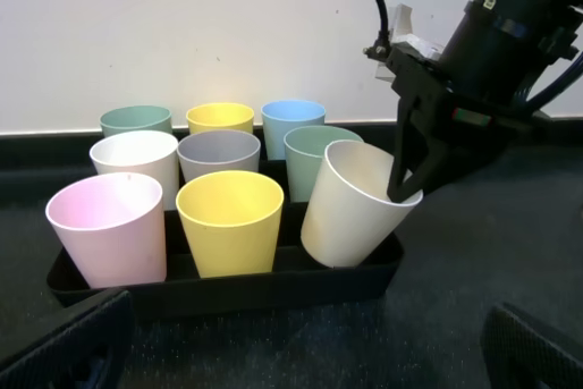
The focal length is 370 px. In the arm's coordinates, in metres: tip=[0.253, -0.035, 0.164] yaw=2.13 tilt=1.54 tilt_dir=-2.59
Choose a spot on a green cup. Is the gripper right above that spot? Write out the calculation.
Green cup: pixel (309, 140)
Going straight down, the gripper lands: below the image
Error right in the image ≈ 0.003 m
Error up in the image ≈ 0.295 m
Image right, in the arm's axes = (cos(yaw), sin(yaw)) = (cos(2.13), sin(2.13)) = (-0.531, 0.848)
Image up, in the arm's axes = (-sin(yaw), cos(yaw)) = (-0.848, -0.531)
Move = error right × image right + error up × image up = 0.003 × (-0.531, 0.848) + 0.295 × (-0.848, -0.531) = (-0.252, -0.154) m
Goal = tip + move = (0.253, -0.035) + (-0.252, -0.154) = (0.001, -0.189) m
Length of the move = √((-0.252)² + (-0.154)²) = 0.295 m
Lined up (within 0.02 m)? 0.295 ≥ 0.02, so no
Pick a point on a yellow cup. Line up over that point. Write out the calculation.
Yellow cup: pixel (230, 200)
Going straight down, the gripper lands: below the image
Error right in the image ≈ -0.057 m
Error up in the image ≈ 0.191 m
Image right, in the arm's axes = (cos(yaw), sin(yaw)) = (cos(2.13), sin(2.13)) = (-0.531, 0.848)
Image up, in the arm's axes = (-sin(yaw), cos(yaw)) = (-0.848, -0.531)
Move = error right × image right + error up × image up = -0.057 × (-0.531, 0.848) + 0.191 × (-0.848, -0.531) = (-0.132, -0.150) m
Goal = tip + move = (0.253, -0.035) + (-0.132, -0.150) = (0.121, -0.185) m
Length of the move = √((-0.132)² + (-0.150)²) = 0.200 m
Lined up already (within 0.02 m)? 0.200 ≥ 0.02, so no
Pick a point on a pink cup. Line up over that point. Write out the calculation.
Pink cup: pixel (104, 211)
Going straight down, the gripper lands: below the image
Error right in the image ≈ -0.149 m
Error up in the image ≈ 0.167 m
Image right, in the arm's axes = (cos(yaw), sin(yaw)) = (cos(2.13), sin(2.13)) = (-0.531, 0.848)
Image up, in the arm's axes = (-sin(yaw), cos(yaw)) = (-0.848, -0.531)
Move = error right × image right + error up × image up = -0.149 × (-0.531, 0.848) + 0.167 × (-0.848, -0.531) = (-0.062, -0.215) m
Goal = tip + move = (0.253, -0.035) + (-0.062, -0.215) = (0.191, -0.250) m
Length of the move = √((-0.062)² + (-0.215)²) = 0.224 m
Lined up already (within 0.02 m)? 0.224 ≥ 0.02, so no
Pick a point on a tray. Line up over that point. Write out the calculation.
Tray: pixel (303, 284)
Going straight down, the gripper lands: below the image
Error right in the image ≈ 0.005 m
Error up in the image ≈ 0.147 m
Image right, in the arm's axes = (cos(yaw), sin(yaw)) = (cos(2.13), sin(2.13)) = (-0.531, 0.848)
Image up, in the arm's axes = (-sin(yaw), cos(yaw)) = (-0.848, -0.531)
Move = error right × image right + error up × image up = 0.005 × (-0.531, 0.848) + 0.147 × (-0.848, -0.531) = (-0.127, -0.074) m
Goal = tip + move = (0.253, -0.035) + (-0.127, -0.074) = (0.126, -0.109) m
Length of the move = √((-0.127)² + (-0.074)²) = 0.147 m
Lined up already (within 0.02 m)? 0.147 ≥ 0.02, so no
